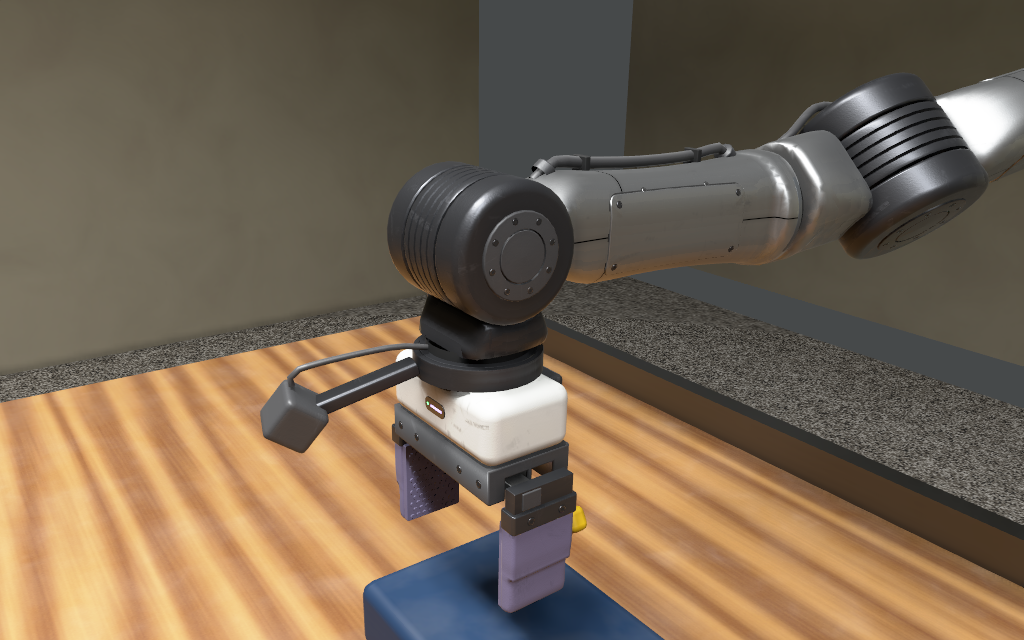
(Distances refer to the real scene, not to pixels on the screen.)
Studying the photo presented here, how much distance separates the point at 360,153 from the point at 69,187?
123.3 cm

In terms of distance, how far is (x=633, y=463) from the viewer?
2.777 feet

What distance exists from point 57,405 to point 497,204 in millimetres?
794

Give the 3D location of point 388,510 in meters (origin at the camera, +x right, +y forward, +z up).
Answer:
(-0.114, 0.755, -0.175)

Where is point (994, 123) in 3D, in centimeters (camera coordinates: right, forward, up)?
(32.8, 55.7, 13.3)

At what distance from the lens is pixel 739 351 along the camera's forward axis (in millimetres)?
3570

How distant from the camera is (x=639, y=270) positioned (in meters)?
0.47

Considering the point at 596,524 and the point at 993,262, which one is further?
the point at 993,262

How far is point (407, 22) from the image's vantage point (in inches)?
149.29

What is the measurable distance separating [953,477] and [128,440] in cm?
249.1

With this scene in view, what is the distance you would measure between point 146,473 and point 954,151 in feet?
2.46

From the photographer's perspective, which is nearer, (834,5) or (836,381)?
(836,381)

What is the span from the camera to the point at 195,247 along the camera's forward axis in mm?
3498

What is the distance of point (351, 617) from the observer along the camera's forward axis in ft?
2.02

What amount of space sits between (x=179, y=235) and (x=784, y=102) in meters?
2.96

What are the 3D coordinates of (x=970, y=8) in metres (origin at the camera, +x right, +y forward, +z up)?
(1.885, 3.373, 1.280)

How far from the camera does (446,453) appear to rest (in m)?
0.43

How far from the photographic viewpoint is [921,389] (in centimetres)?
321.3

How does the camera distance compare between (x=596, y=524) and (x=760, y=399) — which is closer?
(x=596, y=524)

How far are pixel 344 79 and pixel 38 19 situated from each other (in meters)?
1.20

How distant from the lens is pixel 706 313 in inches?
159.63

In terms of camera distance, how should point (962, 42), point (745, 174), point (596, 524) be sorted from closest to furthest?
point (745, 174) → point (596, 524) → point (962, 42)

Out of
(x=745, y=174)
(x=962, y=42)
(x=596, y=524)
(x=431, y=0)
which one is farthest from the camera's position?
(x=431, y=0)
